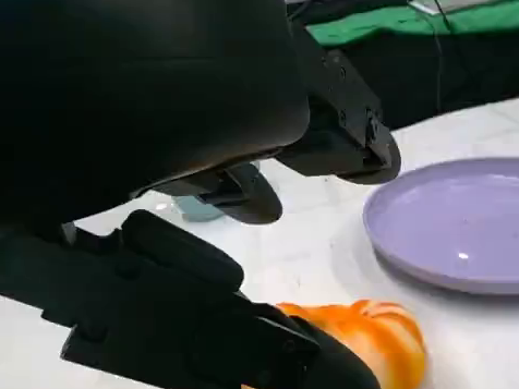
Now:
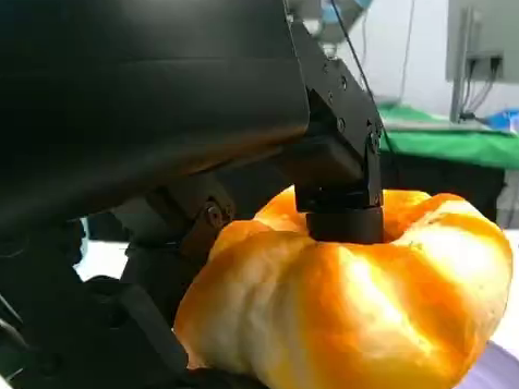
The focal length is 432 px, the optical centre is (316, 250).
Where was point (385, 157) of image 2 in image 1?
[446, 41]
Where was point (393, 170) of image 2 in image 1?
[456, 53]
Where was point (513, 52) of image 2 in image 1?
out of view
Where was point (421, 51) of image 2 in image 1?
out of view
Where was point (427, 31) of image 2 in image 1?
out of view
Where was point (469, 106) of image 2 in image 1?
out of view
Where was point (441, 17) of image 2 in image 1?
out of view
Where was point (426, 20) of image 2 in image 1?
out of view
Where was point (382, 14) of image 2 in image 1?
out of view
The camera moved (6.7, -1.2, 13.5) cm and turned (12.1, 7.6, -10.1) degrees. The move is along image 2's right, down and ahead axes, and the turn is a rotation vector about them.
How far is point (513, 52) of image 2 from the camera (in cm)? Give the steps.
In image 1: out of view, so can't triangulate
Depth by eye ≈ 126.5 cm
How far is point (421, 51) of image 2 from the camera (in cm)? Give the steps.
In image 1: out of view, so can't triangulate
Depth by eye ≈ 211.9 cm
